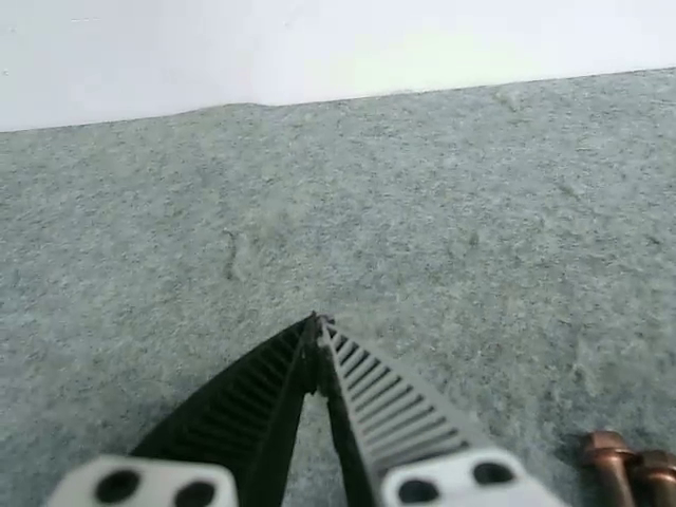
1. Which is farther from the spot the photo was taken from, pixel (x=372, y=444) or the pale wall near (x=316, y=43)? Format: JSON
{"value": "pale wall near (x=316, y=43)"}
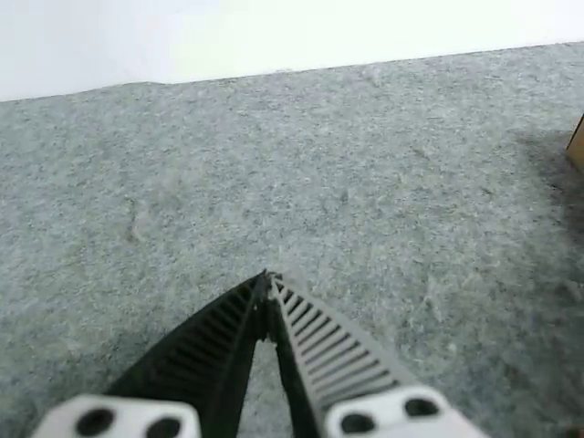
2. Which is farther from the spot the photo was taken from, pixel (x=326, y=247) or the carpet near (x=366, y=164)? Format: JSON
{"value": "carpet near (x=366, y=164)"}
